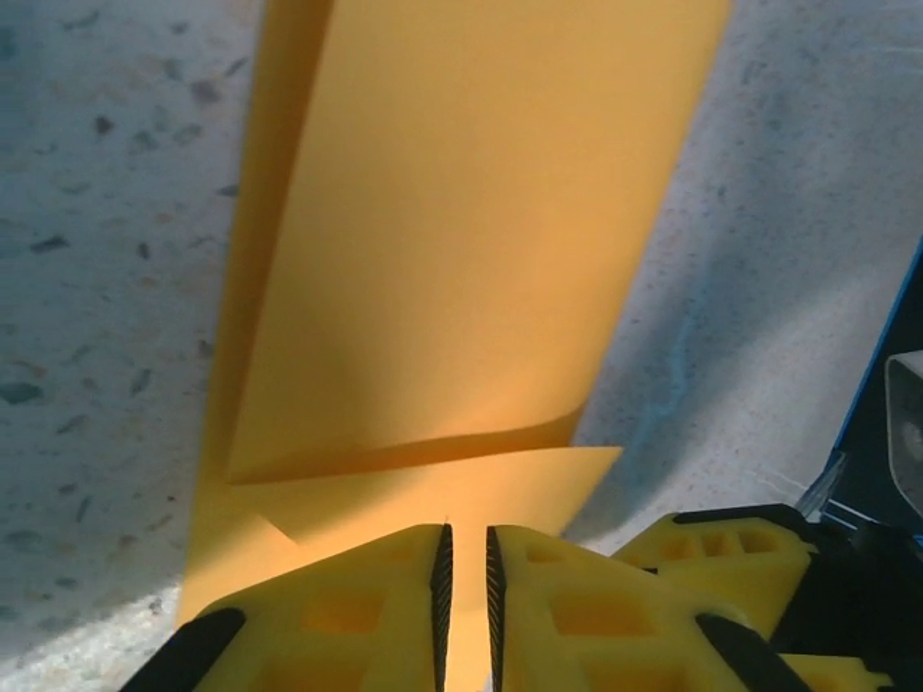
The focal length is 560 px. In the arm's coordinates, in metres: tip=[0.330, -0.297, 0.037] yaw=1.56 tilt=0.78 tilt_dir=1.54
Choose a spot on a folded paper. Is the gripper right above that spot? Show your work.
Folded paper: at (462, 216)
Spot straight below the gripper: (377, 476)
Error right in the picture ≈ 0.023 m
Error up in the picture ≈ 0.046 m
Picture right, in the arm's axes = (cos(yaw), sin(yaw)) = (cos(1.56), sin(1.56)) = (0.011, 1.000)
Picture up, in the arm's axes = (-sin(yaw), cos(yaw)) = (-1.000, 0.011)
Move = error right × picture right + error up × picture up = 0.023 × (0.011, 1.000) + 0.046 × (-1.000, 0.011) = (-0.046, 0.024) m
Goal = tip + move = (0.330, -0.297) + (-0.046, 0.024) = (0.284, -0.273) m
Distance to move = √((-0.046)² + 0.024²) = 0.052 m
Lined up (within 0.02 m)? 0.052 ≥ 0.02, so no
